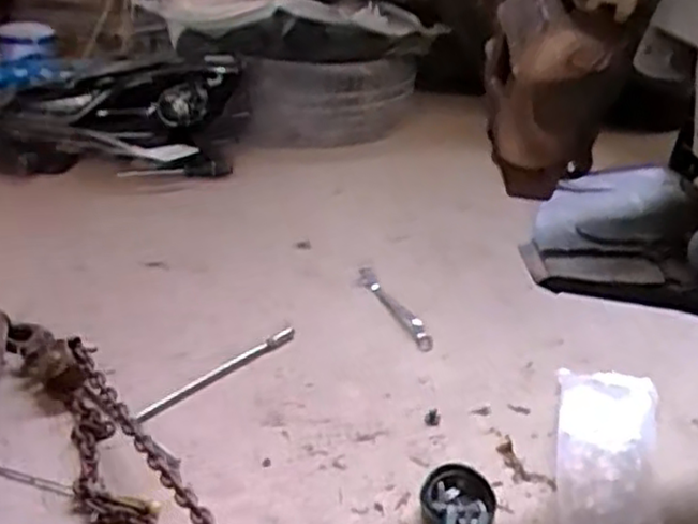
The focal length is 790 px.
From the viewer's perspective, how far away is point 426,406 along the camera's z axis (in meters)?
1.050

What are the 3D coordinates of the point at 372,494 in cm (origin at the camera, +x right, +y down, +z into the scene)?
(2.6, 26.2, 89.6)

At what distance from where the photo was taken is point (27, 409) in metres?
0.974

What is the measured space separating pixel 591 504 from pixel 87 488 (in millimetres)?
558

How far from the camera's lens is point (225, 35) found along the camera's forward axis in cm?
188.8

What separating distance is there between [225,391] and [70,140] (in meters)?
0.790

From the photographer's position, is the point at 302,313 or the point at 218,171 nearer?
the point at 302,313

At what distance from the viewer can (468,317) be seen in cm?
126.7

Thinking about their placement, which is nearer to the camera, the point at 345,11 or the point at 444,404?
the point at 444,404

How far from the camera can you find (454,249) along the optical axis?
1479 millimetres

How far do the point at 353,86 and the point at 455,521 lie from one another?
121.9 cm

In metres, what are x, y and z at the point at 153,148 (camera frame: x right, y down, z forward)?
(-0.401, -0.232, 1.605)

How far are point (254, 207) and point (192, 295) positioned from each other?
0.326m

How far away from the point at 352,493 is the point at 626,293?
0.370m

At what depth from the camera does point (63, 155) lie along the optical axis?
1.599 metres

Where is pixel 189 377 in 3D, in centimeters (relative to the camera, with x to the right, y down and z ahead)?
(-21.1, 15.2, 103.4)

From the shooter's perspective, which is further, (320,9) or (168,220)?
(320,9)

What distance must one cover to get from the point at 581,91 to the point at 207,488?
1.978 feet

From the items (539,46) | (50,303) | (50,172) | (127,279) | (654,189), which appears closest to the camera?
(539,46)

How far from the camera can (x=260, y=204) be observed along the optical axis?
1.515 metres

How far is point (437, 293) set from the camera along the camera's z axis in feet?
4.373

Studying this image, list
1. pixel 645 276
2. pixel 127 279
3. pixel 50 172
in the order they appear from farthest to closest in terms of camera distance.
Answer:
pixel 50 172 > pixel 127 279 > pixel 645 276

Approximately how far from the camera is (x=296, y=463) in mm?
929
